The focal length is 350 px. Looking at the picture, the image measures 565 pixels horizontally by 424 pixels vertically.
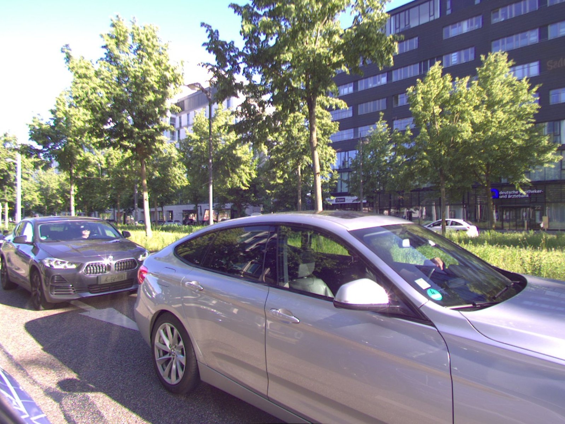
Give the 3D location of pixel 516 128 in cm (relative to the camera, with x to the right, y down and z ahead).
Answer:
(1837, -638, 2729)

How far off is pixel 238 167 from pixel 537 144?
74.4 ft

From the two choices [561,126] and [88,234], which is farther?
[561,126]

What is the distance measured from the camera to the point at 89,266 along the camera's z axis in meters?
5.73

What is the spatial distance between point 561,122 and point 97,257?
43561mm

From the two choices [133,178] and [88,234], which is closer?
[88,234]

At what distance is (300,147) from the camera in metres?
24.5

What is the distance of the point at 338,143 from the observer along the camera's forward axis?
51.9 metres

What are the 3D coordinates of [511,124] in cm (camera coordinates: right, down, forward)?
(1611, -598, 2446)

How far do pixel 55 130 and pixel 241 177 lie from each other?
606 inches

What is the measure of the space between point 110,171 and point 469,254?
149 ft

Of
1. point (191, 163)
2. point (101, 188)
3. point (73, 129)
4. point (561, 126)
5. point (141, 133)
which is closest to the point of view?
point (141, 133)

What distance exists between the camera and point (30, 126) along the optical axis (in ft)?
71.3

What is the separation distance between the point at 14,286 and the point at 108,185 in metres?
41.5

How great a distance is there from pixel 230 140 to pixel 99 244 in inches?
1040

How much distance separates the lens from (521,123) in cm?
2466

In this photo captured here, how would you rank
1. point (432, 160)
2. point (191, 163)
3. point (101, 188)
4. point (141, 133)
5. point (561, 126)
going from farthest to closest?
point (101, 188), point (561, 126), point (191, 163), point (432, 160), point (141, 133)

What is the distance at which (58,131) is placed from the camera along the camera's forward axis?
2319 centimetres

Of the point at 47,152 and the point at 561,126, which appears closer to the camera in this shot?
the point at 47,152

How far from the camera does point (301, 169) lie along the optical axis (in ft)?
89.3

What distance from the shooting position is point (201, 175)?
31273 mm

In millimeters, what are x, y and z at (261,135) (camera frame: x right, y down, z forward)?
(-732, -2550, 12116)

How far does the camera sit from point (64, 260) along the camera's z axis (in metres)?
5.59
